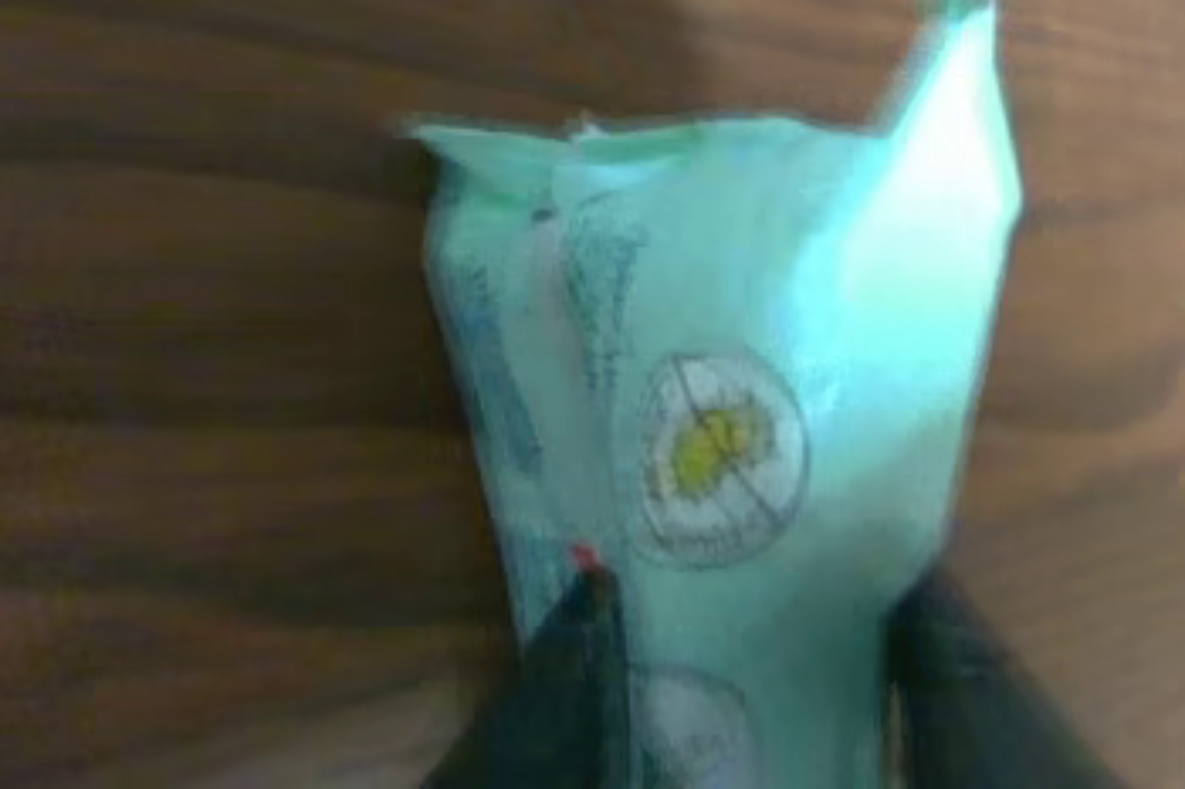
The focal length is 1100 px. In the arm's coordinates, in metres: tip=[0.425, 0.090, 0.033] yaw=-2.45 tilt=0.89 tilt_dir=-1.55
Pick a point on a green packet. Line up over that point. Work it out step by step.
Green packet: at (719, 279)
Spot straight below the gripper: (732, 659)
Error right in the image ≈ -0.013 m
Error up in the image ≈ 0.029 m
Image right, in the arm's axes = (cos(yaw), sin(yaw)) = (cos(-2.45), sin(-2.45)) = (-0.770, -0.638)
Image up, in the arm's axes = (-sin(yaw), cos(yaw)) = (0.638, -0.770)
Move = error right × image right + error up × image up = -0.013 × (-0.770, -0.638) + 0.029 × (0.638, -0.770) = (0.029, -0.014) m
Goal = tip + move = (0.425, 0.090) + (0.029, -0.014) = (0.454, 0.076) m
Length of the move = √(0.029² + (-0.014)²) = 0.032 m
Lined up to begin with (within 0.02 m)? 0.032 ≥ 0.02, so no
